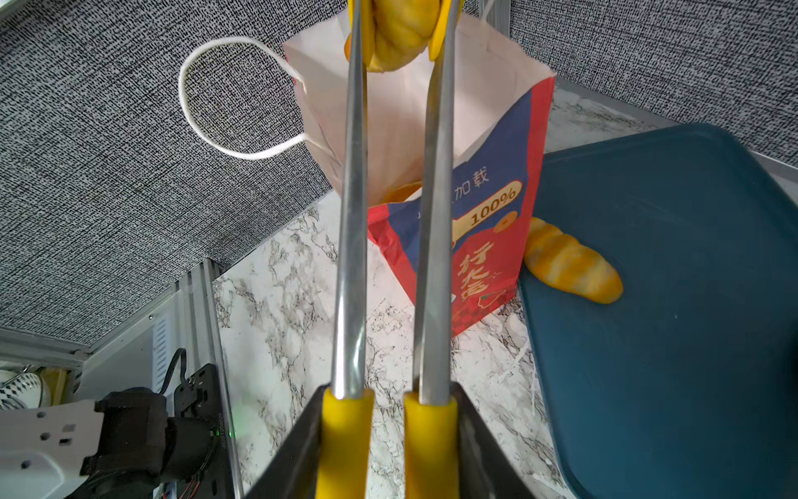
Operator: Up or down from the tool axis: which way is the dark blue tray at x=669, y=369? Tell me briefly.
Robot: Shift down.
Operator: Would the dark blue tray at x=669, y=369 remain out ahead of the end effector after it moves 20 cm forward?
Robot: No.
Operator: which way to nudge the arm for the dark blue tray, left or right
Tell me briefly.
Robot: The dark blue tray lies to the gripper's right.
